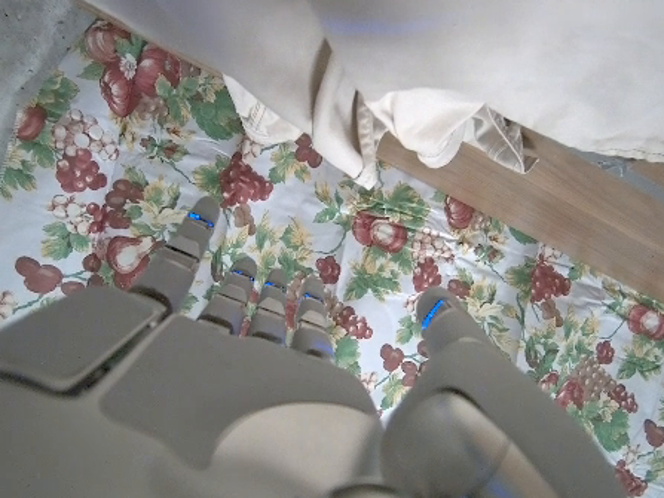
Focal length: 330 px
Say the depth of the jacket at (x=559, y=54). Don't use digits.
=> one hundred seventy millimetres
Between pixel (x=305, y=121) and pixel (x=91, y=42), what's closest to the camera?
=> pixel (x=305, y=121)
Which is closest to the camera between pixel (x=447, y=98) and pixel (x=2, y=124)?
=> pixel (x=447, y=98)
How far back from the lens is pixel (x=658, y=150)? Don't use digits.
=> two hundred thirty-seven millimetres
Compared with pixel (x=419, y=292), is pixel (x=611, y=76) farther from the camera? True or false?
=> false
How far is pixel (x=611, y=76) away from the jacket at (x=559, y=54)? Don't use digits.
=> thirty-two millimetres
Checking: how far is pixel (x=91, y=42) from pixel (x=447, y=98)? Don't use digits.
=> five hundred nineteen millimetres
